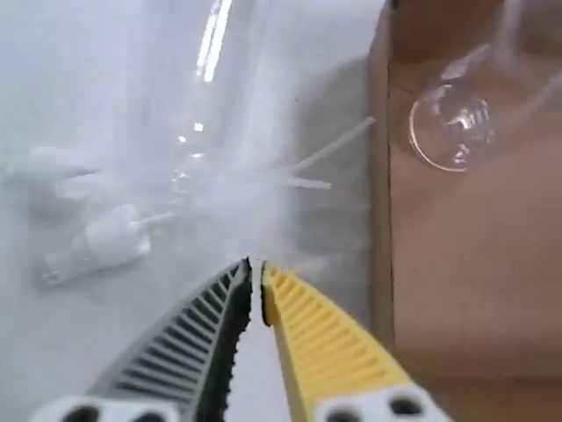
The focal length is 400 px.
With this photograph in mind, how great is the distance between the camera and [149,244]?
173 millimetres

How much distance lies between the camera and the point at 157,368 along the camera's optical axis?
86mm

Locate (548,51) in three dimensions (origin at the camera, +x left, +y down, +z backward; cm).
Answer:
(-11.0, -6.2, -15.9)

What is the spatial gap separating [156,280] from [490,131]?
0.15 metres

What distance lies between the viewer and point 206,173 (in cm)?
17.4

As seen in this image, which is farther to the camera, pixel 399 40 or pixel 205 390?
pixel 399 40

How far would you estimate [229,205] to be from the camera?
17.4cm

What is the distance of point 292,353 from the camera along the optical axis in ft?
0.30

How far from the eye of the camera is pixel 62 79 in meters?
0.18

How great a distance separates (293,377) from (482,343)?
0.358 ft

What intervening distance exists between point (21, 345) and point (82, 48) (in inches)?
5.26

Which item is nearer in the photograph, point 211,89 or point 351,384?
point 351,384

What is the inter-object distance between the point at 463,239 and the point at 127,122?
0.490ft

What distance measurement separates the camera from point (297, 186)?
0.17 meters

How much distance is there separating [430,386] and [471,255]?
0.05 meters

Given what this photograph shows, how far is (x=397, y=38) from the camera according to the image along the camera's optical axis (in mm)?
153

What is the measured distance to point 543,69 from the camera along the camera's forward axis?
16.1 centimetres

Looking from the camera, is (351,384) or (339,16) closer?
(351,384)

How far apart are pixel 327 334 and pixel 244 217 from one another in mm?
84

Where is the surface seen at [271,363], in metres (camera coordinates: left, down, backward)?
(0.001, 0.067, -0.170)

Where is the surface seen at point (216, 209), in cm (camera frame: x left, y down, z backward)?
(2.5, 0.1, -17.4)
